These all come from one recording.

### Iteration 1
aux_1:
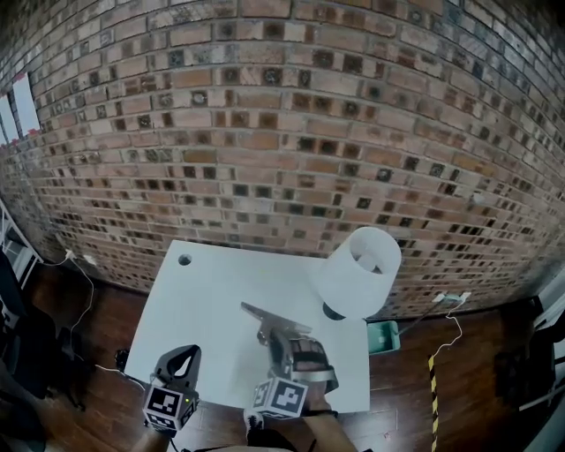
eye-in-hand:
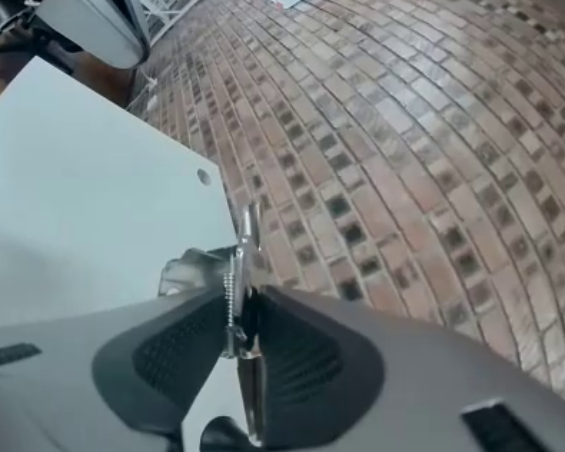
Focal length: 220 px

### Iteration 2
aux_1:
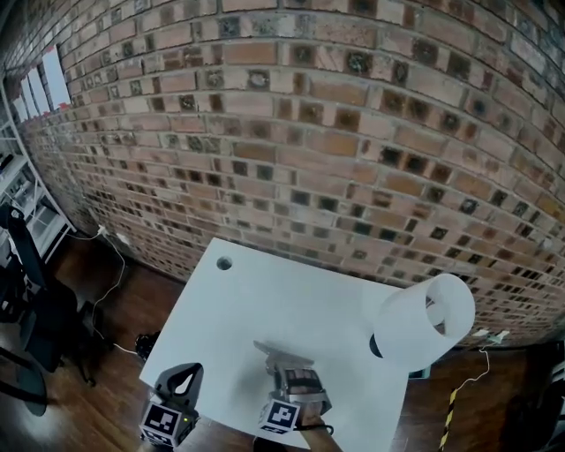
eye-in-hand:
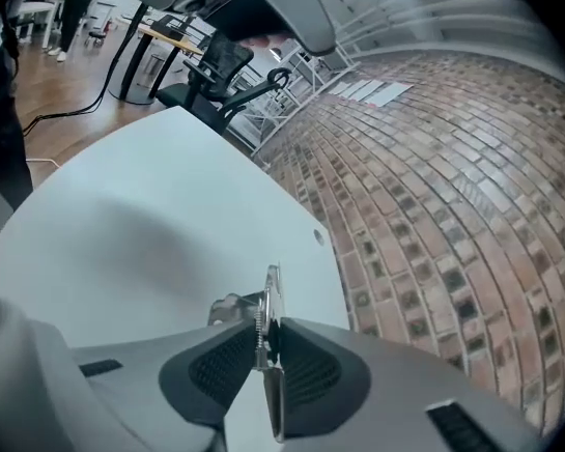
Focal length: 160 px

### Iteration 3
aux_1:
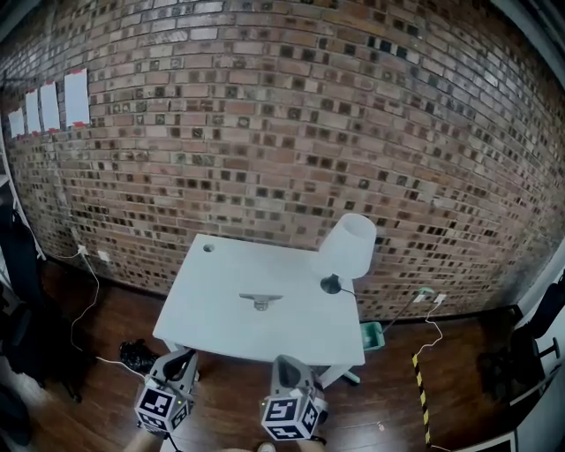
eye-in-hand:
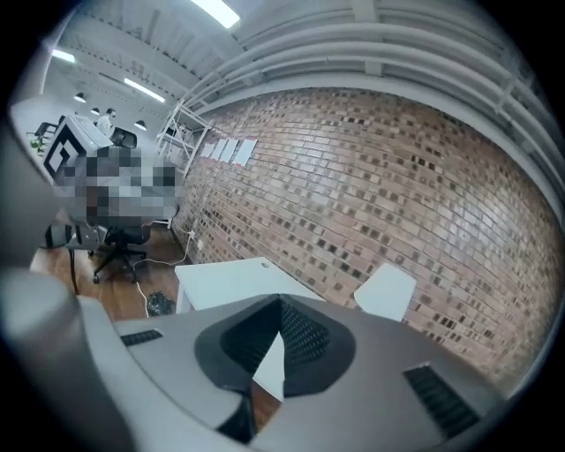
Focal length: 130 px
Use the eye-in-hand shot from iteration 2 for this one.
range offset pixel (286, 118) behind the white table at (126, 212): 175.7 centimetres
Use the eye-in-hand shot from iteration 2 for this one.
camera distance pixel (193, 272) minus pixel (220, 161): -12.9 centimetres
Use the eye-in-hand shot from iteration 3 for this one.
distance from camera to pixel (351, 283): 65.0 centimetres
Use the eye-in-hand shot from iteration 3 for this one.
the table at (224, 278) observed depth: 51.6 centimetres
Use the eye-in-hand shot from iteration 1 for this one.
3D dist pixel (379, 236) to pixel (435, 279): 14.4 centimetres
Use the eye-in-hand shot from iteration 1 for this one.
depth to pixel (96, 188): 26.7 centimetres
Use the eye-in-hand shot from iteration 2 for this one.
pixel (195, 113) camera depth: 85.2 centimetres
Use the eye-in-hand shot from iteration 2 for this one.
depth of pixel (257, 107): 182.5 centimetres
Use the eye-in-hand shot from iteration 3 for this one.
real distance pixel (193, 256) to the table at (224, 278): 121.9 centimetres
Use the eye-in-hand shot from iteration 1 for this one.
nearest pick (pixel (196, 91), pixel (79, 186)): pixel (79, 186)
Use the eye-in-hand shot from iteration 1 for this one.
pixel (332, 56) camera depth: 56.0 centimetres
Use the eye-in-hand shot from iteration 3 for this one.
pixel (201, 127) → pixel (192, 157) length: 59.5 centimetres
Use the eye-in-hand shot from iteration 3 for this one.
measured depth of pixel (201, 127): 173.7 centimetres
